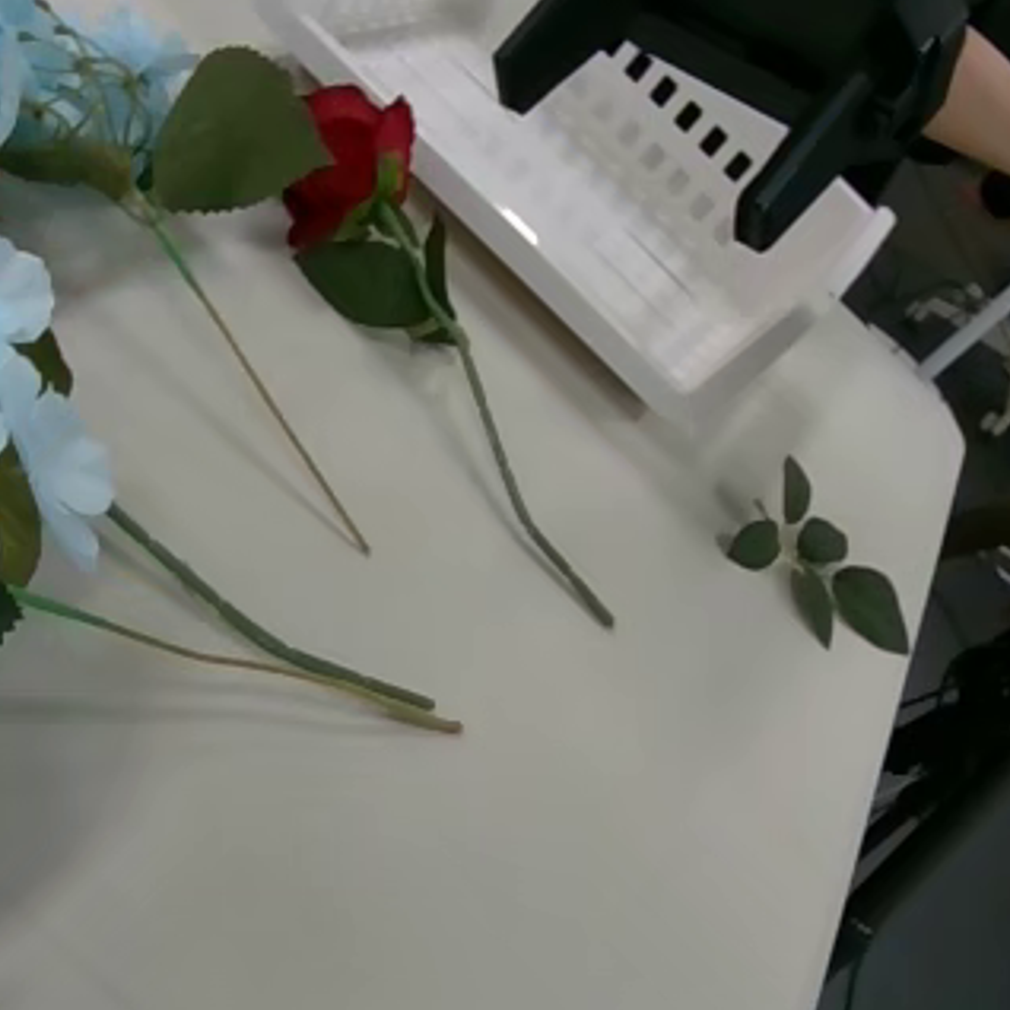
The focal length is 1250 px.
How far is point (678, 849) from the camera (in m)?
0.556
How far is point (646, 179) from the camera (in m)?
0.902
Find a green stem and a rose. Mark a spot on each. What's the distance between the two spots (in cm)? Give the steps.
Green stem: at (392, 217), depth ≈ 63.1 cm
Rose: at (370, 154), depth ≈ 61.8 cm
Gap across the image ≈ 2.9 cm
Depth gap = 63.1 - 61.8 = 1.3 cm
Straight-line distance = sqrt(gap across the image^2 + depth gap^2) = sqrt(2.9^2 + 1.3^2) = 3.2 cm
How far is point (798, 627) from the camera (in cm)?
72.3
